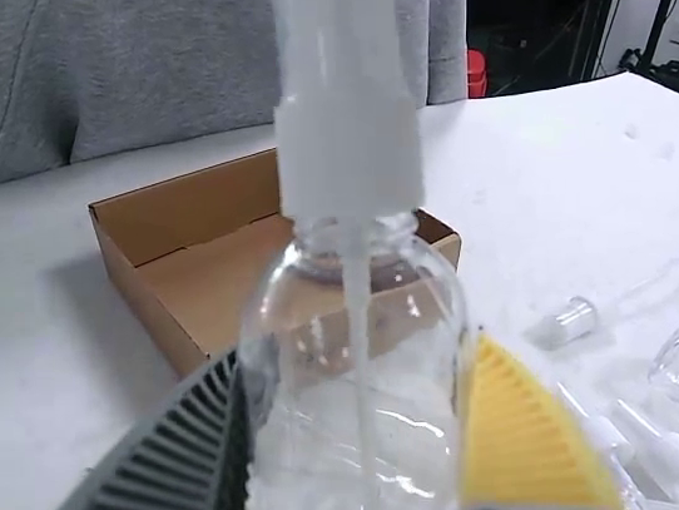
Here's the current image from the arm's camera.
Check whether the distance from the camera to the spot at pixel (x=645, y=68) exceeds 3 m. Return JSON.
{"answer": false}
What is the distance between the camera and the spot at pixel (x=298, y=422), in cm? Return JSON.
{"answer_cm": 14.0}
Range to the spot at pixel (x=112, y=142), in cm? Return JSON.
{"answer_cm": 45.6}
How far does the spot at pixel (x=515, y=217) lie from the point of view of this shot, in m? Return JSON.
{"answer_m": 0.431}
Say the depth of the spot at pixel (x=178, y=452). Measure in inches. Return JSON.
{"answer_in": 4.8}
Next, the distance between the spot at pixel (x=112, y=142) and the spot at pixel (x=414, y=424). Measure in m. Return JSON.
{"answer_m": 0.398}
